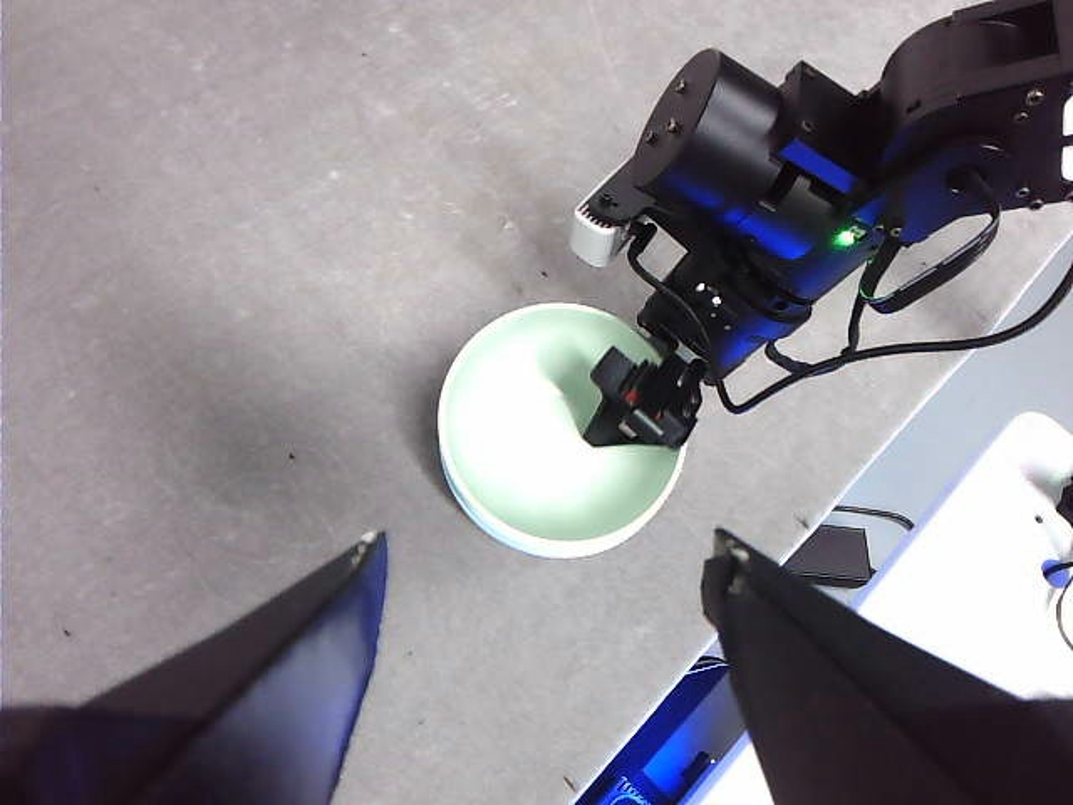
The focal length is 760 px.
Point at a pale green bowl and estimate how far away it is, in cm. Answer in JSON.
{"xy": [520, 398], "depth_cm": 46.5}
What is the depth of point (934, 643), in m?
0.485
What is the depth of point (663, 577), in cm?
47.4
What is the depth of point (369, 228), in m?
0.549
